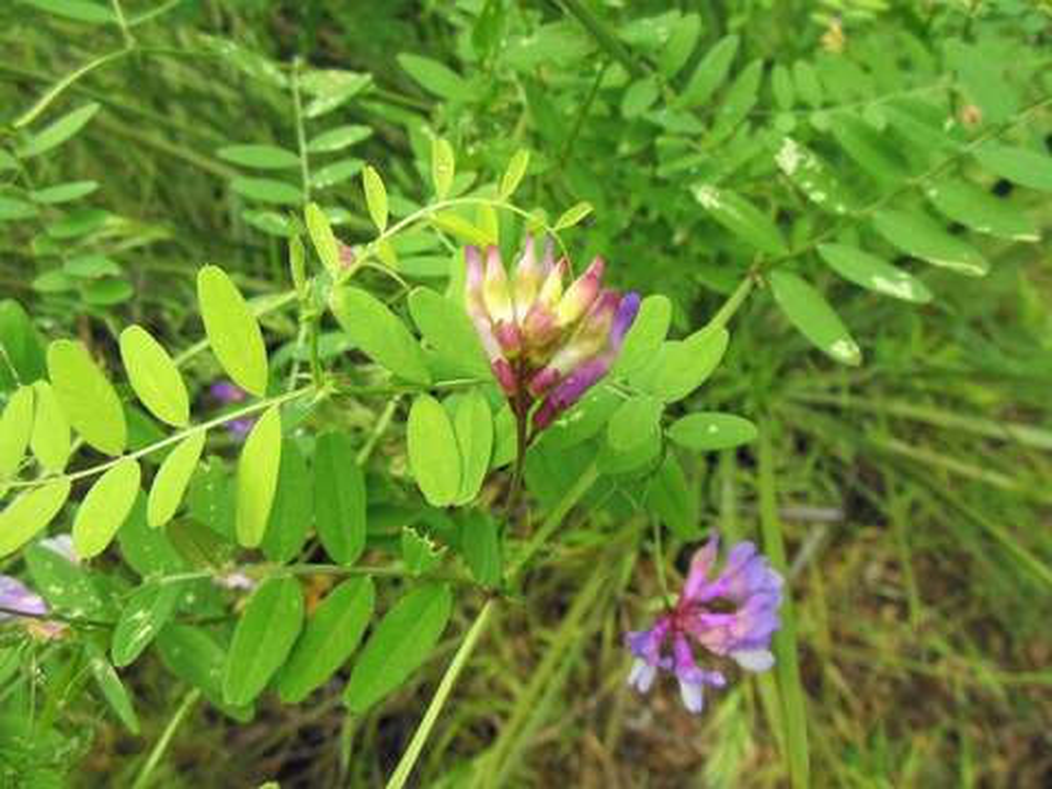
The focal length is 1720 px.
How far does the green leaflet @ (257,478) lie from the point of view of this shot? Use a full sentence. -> The green leaflet @ (257,478) lies at roughly 25.3 centimetres from the camera.
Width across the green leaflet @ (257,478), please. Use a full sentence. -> The green leaflet @ (257,478) is roughly 0.6 centimetres across.
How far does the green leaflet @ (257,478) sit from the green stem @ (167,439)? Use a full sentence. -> As the crow flies, the green stem @ (167,439) to the green leaflet @ (257,478) is 2.1 centimetres.
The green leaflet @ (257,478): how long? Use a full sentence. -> The longest measurement of the green leaflet @ (257,478) is around 2.1 centimetres.
